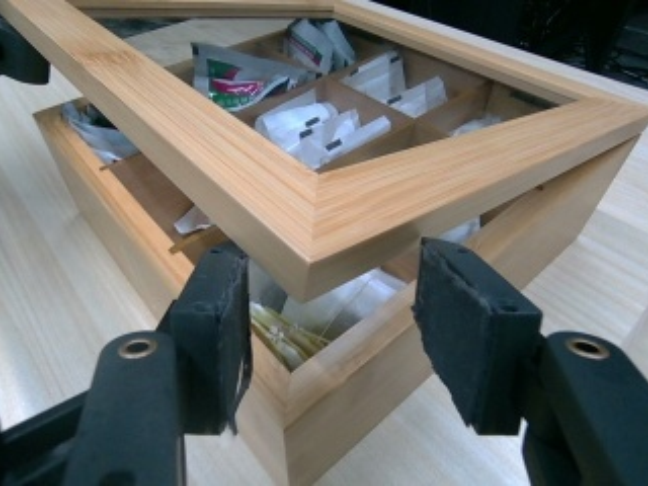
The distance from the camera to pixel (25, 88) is 41.3 cm.
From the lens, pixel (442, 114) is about 24.4 cm away.
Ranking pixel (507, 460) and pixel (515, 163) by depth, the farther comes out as pixel (507, 460).
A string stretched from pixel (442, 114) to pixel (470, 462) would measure 17.1 cm.
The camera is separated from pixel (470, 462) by 18.6 cm.
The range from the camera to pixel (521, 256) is 19.9 cm.
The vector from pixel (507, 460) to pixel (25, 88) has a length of 49.8 cm.
